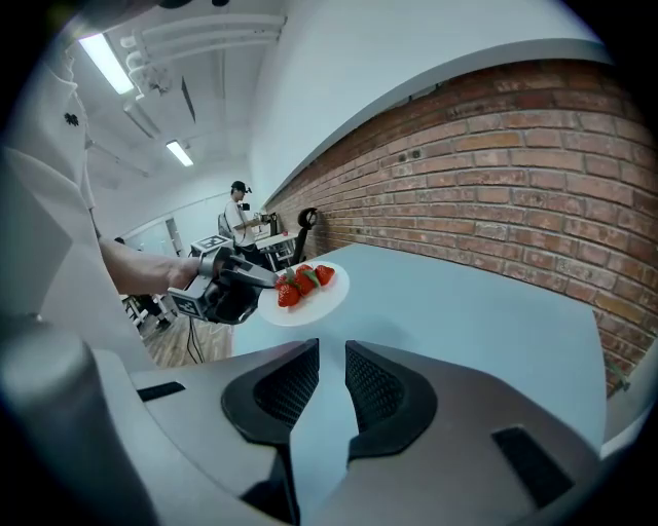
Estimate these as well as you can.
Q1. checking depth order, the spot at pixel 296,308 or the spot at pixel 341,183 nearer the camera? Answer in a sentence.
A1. Between the spot at pixel 296,308 and the spot at pixel 341,183, the one more in the foreground is the spot at pixel 296,308.

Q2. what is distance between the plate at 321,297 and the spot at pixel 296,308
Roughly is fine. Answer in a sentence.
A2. The 3D distance between the plate at 321,297 and the spot at pixel 296,308 comes to 4 centimeters.

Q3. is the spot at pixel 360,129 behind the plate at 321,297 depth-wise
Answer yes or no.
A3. yes

